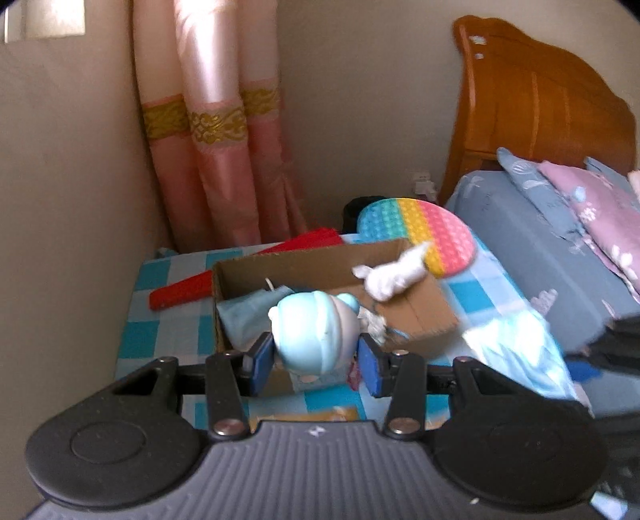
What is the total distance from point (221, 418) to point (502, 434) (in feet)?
0.214

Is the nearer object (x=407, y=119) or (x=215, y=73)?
(x=215, y=73)

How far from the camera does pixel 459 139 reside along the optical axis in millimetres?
935

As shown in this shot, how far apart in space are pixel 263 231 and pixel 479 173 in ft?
2.688

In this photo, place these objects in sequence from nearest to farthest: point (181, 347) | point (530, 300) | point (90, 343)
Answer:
point (90, 343), point (181, 347), point (530, 300)

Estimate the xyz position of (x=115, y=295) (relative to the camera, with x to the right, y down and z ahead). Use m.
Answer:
(-0.257, 0.034, 0.317)

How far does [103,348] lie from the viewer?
26.6 centimetres

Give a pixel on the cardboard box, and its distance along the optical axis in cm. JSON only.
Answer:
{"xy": [312, 272], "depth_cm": 34.8}

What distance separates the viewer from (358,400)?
27.2 cm

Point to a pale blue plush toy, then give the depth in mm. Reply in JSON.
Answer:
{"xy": [314, 334], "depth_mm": 134}

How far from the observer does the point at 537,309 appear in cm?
66.0

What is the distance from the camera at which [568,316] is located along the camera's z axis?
1.792ft

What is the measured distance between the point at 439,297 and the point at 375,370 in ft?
0.695

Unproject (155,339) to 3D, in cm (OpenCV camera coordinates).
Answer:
(-19.4, 8.5, 31.6)

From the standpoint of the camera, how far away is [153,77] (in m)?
0.346

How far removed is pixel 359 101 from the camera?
933mm

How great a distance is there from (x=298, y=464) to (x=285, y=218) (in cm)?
63.9

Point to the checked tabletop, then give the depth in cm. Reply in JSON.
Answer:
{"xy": [168, 332], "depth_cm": 32.4}

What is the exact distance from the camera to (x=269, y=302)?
0.948 feet

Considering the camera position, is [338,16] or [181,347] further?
[338,16]
